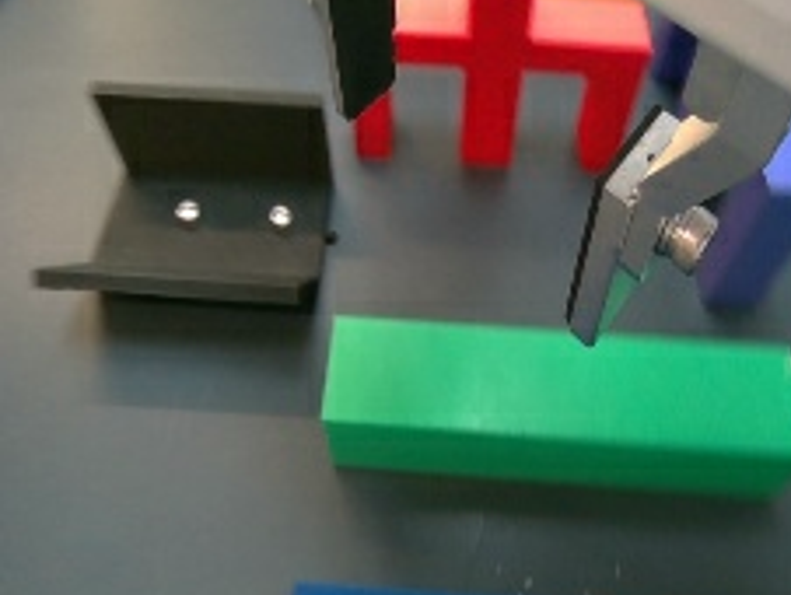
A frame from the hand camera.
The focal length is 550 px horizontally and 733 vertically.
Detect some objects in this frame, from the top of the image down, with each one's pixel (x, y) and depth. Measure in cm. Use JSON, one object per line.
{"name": "purple block", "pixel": [673, 54], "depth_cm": 35.1}
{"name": "black metal bracket", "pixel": [225, 197], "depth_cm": 30.4}

